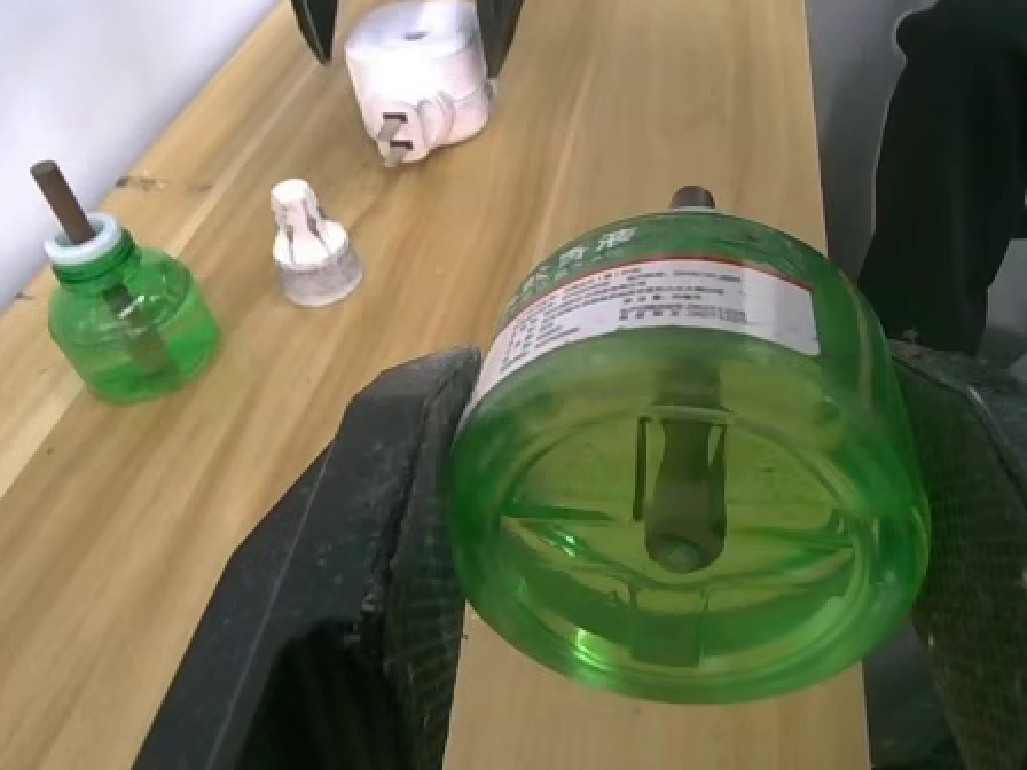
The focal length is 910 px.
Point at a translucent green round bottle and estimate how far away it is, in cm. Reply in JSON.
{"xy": [688, 503], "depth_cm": 7.8}
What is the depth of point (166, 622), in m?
0.230
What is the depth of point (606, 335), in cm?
7.6
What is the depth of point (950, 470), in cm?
7.7
